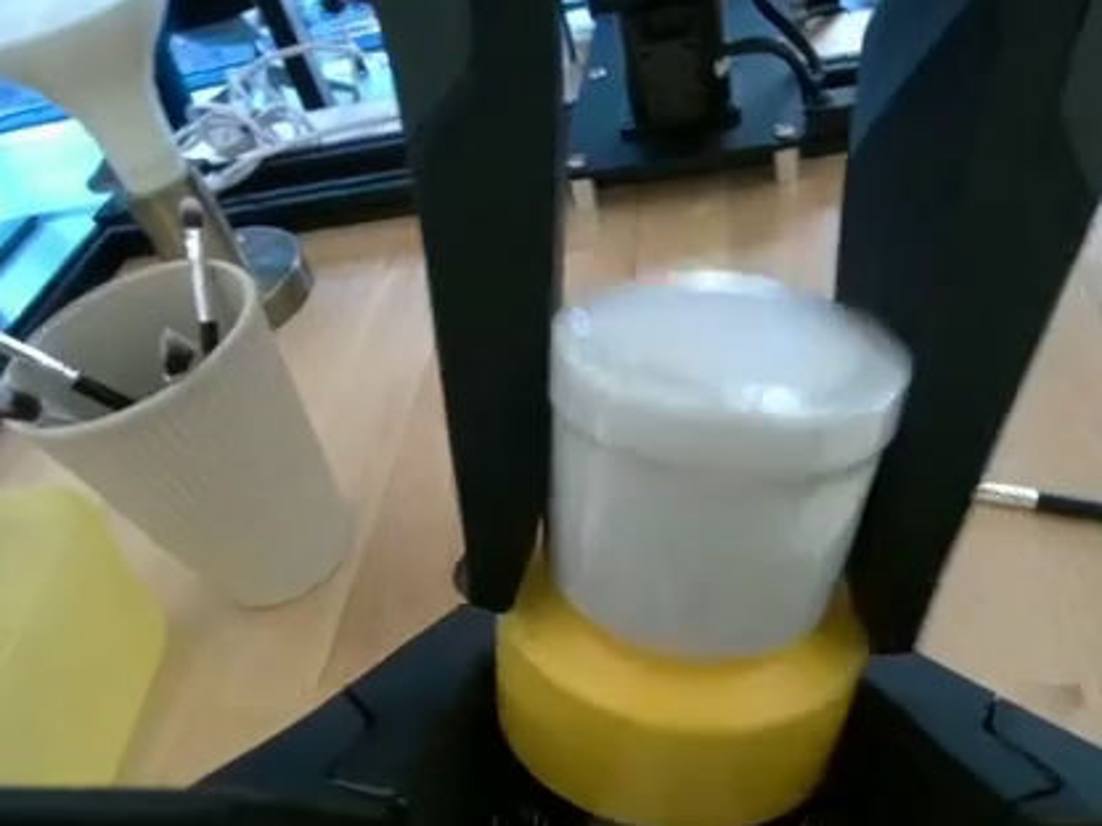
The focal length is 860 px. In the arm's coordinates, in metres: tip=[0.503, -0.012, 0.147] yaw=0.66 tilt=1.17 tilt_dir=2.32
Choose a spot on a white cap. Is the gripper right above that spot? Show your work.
White cap: pixel (724, 443)
Where the gripper would land: (637, 623)
Gap right in the image ≈ 0.012 m
Gap up in the image ≈ -0.024 m (as if seen from straight overhead; perspective puts the point's pixel above the landing spot)
Image right, in the arm's axes = (cos(yaw), sin(yaw)) = (cos(0.66), sin(0.66)) = (0.790, 0.613)
Image up, in the arm's axes = (-sin(yaw), cos(yaw)) = (-0.613, 0.790)
Move = gap right × image right + gap up × image up = 0.012 × (0.790, 0.613) + (-0.024) × (-0.613, 0.790) = (0.024, -0.012) m
Target = tip + move = (0.503, -0.012) + (0.024, -0.012) = (0.527, -0.024) m
Length of the move = √(0.024² + (-0.012)²) = 0.027 m
Lined up (within 0.02 m)? 0.027 ≥ 0.02, so no
